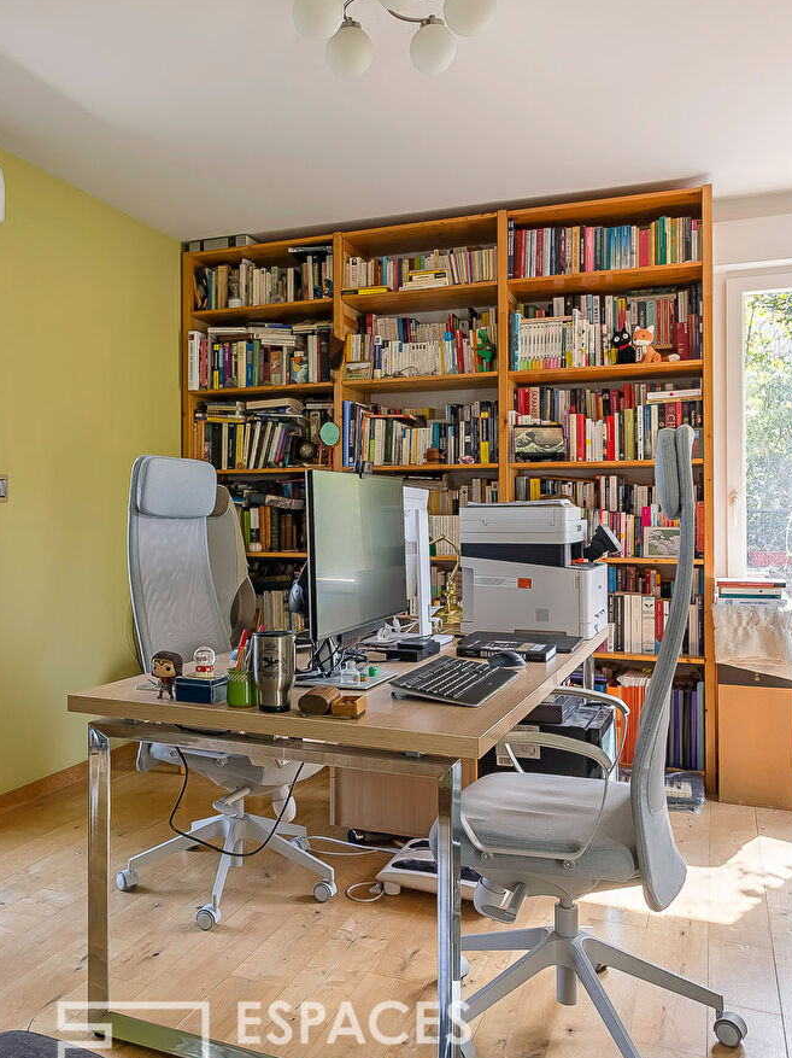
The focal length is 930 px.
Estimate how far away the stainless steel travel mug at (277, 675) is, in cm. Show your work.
Opposite edges: (274, 629), (274, 712)
True size ≈ 16.7 cm
Apparent size = 712 - 629 = 83 px
Depth = focal length · true size / apparent size = 930 · 16.7 / 83 = 187.1 cm
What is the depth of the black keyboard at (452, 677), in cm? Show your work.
Opposite edges: (389, 681), (516, 671)
True size ≈ 28.1 cm
Apparent size = √((516 - 389)² + (681 - 671)²) = 127 px
Depth = focal length · true size / apparent size = 930 · 28.1 / 127 = 205.8 cm
